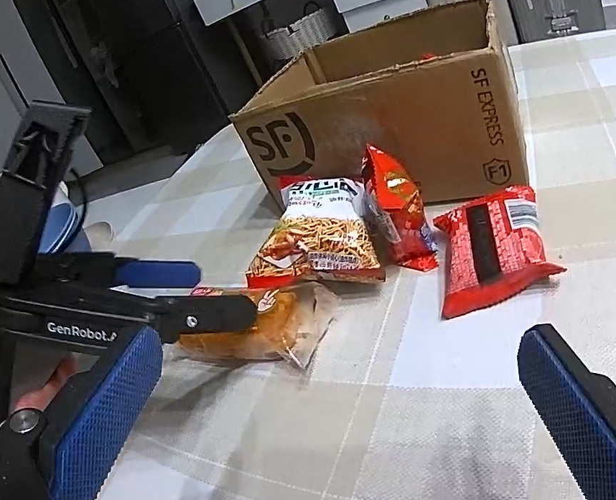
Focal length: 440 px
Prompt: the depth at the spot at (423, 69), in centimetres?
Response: 23.1 cm

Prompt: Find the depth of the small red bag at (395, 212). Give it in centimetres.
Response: 23.2 cm

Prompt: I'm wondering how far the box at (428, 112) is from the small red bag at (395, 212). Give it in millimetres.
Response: 69 mm

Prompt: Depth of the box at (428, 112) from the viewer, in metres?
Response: 0.248 m

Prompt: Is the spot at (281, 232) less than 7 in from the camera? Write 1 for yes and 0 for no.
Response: 0

